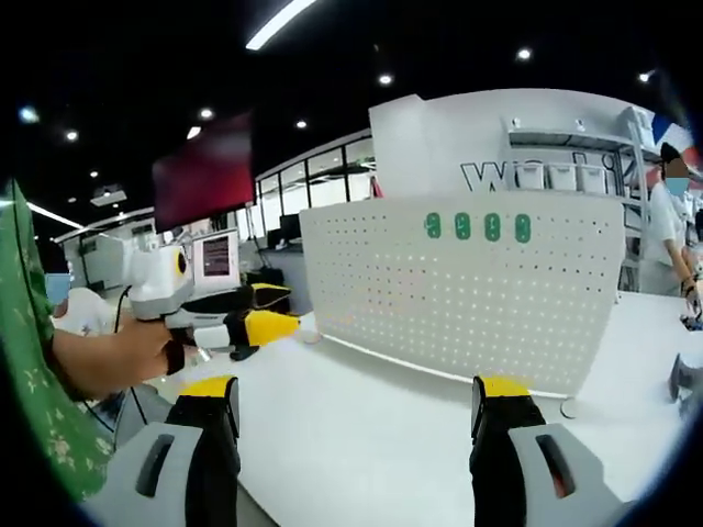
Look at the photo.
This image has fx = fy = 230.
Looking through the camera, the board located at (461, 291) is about 37.9 centimeters away.
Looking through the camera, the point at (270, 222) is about 526.8 centimeters away.
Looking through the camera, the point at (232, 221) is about 512.3 centimeters away.
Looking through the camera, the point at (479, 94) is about 183.8 centimeters away.
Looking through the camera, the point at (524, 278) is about 29.9 centimeters away.
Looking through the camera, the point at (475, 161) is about 218.9 centimeters away.
